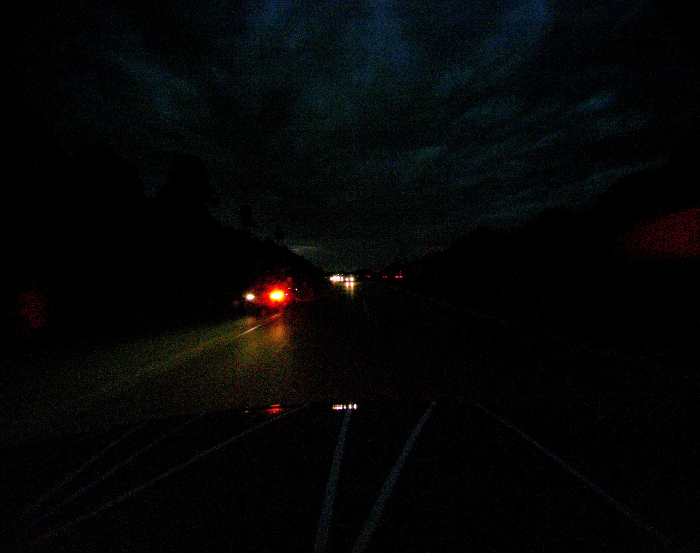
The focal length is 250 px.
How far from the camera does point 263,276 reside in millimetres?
61337

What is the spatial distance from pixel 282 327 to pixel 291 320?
1343 mm

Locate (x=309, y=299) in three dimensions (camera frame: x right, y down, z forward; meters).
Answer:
(-3.18, 1.50, 18.66)

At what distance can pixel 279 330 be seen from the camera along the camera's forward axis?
7936mm

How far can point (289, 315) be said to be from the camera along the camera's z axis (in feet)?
35.6

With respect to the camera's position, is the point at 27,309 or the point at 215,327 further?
the point at 27,309

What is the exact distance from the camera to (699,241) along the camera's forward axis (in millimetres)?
30833

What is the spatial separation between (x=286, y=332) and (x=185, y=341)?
2704 millimetres

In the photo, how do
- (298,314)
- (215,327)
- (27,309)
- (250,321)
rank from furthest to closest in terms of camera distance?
(27,309)
(298,314)
(250,321)
(215,327)

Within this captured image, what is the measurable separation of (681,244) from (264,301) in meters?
52.0

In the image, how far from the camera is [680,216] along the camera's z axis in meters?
37.0

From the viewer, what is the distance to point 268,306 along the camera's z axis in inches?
465

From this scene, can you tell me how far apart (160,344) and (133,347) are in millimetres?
570

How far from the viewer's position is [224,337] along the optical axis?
7.20 meters

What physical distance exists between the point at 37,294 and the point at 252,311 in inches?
625

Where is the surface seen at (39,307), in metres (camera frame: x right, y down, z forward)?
(-18.22, 1.62, 14.38)

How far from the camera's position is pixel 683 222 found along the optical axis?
3319 centimetres

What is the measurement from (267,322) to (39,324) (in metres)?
10.6

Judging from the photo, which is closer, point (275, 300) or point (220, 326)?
point (220, 326)

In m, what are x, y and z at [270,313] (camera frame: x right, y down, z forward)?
(-3.91, 1.64, 11.85)

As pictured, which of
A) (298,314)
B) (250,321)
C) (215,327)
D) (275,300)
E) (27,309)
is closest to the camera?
(215,327)

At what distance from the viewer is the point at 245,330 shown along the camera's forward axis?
812 centimetres

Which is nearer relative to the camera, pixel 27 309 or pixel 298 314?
pixel 298 314
